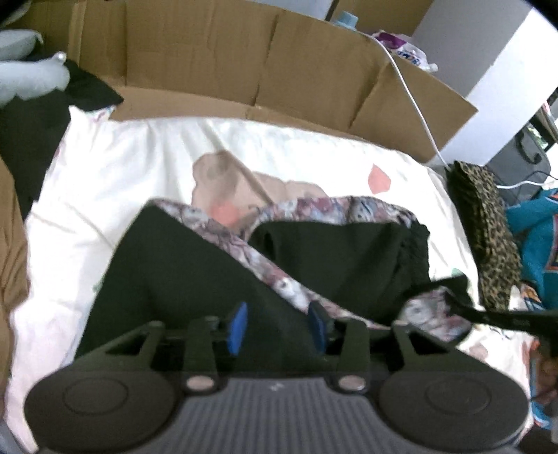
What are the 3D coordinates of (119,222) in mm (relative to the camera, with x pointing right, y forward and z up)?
(-195, 275, 25)

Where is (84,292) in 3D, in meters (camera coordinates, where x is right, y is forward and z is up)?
(-0.218, 0.228, -0.056)

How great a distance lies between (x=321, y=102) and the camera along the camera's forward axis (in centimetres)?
47.9

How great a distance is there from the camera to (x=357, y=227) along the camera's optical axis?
0.334 m

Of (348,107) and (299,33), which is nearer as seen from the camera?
(299,33)

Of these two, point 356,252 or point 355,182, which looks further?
point 355,182

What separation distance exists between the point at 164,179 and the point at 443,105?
0.532 meters

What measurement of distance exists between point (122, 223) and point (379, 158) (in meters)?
0.479

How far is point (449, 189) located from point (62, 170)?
2.409 ft

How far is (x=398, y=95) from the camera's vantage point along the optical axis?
40.8cm

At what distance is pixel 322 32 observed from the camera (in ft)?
1.105

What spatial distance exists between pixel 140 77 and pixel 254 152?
28.5 centimetres

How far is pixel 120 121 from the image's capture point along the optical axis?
37.3cm

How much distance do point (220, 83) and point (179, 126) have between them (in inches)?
5.31

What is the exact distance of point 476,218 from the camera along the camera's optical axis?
0.413m

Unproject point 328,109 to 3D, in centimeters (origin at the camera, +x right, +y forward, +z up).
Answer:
(11.0, 49.1, 28.3)

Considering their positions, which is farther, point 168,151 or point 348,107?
point 348,107

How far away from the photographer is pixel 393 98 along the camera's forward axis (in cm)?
41.6

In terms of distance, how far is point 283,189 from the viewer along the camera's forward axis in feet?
1.177

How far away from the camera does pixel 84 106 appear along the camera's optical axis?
0.972ft

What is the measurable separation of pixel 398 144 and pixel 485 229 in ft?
0.879
